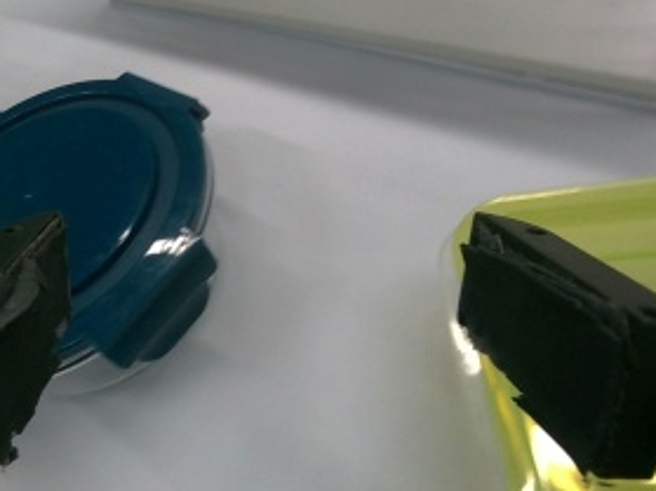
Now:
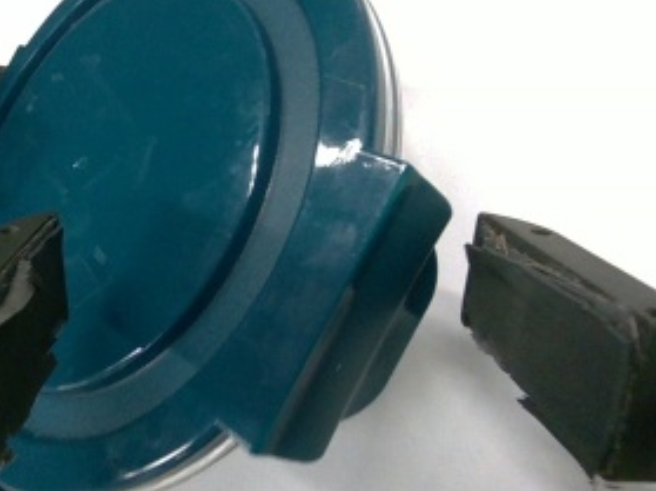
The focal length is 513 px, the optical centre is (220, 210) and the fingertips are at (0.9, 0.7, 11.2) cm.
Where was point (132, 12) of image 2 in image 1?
[77, 123]
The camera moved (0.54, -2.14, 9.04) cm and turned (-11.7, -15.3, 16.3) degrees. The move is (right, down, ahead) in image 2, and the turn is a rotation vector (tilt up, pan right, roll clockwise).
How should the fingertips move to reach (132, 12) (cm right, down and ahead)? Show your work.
Same point in image 1: (77, 123)
Lens distortion: small
Corrected for the turn = (77, 123) rotated by (11.7, 15.3, -16.3) degrees = (179, 43)
Shift in x = 179 - 132 = 47 px
Pixels from centre = 179 - 220 = -41 px
Depth = (focal length * move right - pixels from centre * move ahead) / shift = (513 * 0.54 - (-41) * 9.04) / 47 = (277.02 - (-370.64)) / 47 = 647.66 / 47 = 13.8 cm
Right of the camera = (x - centre x) * depth / focal length = (132 - 220) * 13.8 / 513 = -2.4 cm
Down from the camera = (y - centre y) * depth / focal length = (12 - 210) * 13.8 / 513 = -5.3 cm
From the fingertips = (right, down, depth) - fingertips = (-2.4, -5.3, 13.8) - (0.9, 0.7, 11.2) = (-3.3, -6.0, 2.6) cm
Between the fingers? no
